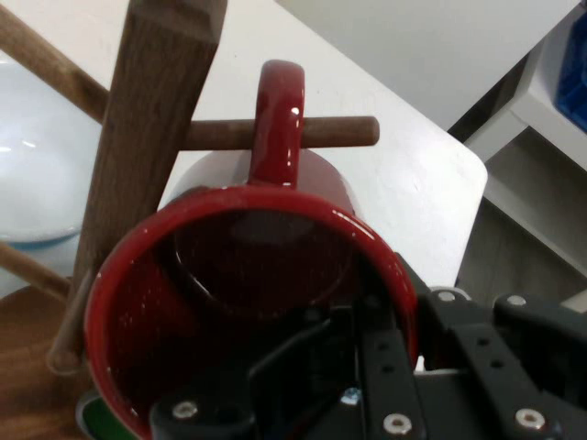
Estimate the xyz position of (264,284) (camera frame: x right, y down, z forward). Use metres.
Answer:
(-0.012, 0.027, 0.225)

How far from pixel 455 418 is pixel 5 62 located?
39.8 centimetres

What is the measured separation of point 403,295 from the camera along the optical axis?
0.489 feet

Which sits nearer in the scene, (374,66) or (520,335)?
(520,335)

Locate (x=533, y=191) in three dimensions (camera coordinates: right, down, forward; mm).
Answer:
(617, -73, 1443)

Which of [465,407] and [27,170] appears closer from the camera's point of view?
[465,407]

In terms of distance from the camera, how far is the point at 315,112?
609 mm

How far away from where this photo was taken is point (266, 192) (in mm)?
137

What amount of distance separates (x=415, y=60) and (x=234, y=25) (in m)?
0.59

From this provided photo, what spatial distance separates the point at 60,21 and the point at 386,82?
30.92 inches

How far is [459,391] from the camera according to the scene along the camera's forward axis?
11.0 centimetres

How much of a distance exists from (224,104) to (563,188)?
49.20 inches

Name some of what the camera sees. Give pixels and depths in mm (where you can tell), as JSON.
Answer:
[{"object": "mug tree", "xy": [151, 119]}, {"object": "red mug", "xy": [138, 303]}, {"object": "bowl", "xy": [32, 165], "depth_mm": 420}]

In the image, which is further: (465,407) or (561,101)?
(561,101)

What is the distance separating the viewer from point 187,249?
21.7 cm

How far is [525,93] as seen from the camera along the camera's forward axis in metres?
1.08

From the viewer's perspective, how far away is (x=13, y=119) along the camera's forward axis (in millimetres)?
418

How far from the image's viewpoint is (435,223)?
60.0 cm
